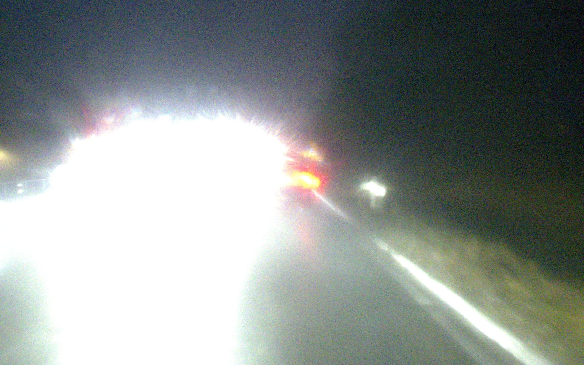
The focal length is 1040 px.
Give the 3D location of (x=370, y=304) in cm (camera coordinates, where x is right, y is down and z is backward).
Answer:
(84, 130, -1080)

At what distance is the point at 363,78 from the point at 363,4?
5.07 m

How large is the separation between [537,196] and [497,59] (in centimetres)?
1089

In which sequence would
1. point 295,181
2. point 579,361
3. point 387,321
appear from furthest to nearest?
point 295,181 → point 387,321 → point 579,361

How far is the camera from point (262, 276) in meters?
12.8

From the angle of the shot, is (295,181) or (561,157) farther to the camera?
(295,181)

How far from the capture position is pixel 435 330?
9215 millimetres

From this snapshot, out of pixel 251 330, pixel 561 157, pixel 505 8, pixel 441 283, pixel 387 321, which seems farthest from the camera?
pixel 505 8

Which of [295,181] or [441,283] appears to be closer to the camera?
[441,283]

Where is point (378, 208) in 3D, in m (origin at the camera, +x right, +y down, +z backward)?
(2.28, 0.77, -26.92)

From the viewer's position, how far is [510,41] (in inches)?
1350

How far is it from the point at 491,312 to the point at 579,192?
14945 millimetres

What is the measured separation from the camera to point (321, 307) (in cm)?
1034

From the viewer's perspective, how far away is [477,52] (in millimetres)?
36780

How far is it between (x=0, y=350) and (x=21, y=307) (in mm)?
2662

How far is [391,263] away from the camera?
1480cm

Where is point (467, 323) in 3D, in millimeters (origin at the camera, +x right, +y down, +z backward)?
(1681, 1358, -9871)

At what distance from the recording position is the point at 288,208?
28.8m

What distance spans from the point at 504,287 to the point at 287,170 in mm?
18672

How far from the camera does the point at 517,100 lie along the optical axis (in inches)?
1456

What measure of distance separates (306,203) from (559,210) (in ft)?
22.1

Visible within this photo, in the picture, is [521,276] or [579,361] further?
[521,276]

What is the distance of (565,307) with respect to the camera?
852 cm
